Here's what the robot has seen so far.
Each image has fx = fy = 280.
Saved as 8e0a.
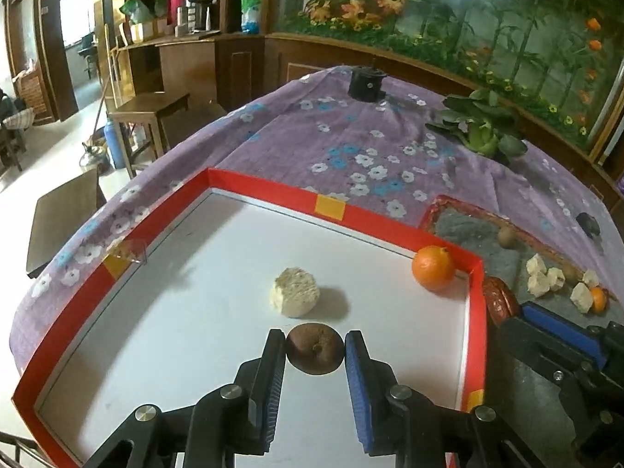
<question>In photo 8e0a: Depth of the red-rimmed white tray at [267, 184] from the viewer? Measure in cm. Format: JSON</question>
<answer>{"estimate_cm": 23.5}</answer>
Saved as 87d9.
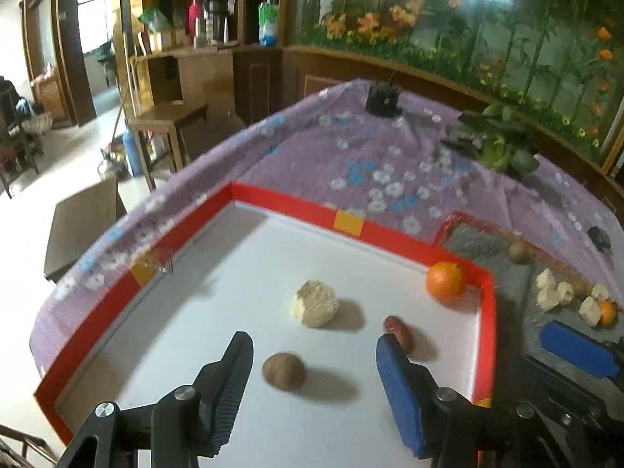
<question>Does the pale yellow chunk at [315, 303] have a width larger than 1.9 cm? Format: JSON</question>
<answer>{"estimate": true}</answer>
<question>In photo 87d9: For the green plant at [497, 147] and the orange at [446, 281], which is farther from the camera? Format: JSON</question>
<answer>{"estimate": "green plant"}</answer>
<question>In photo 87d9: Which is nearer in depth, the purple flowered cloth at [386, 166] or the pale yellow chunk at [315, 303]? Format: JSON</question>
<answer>{"estimate": "pale yellow chunk"}</answer>
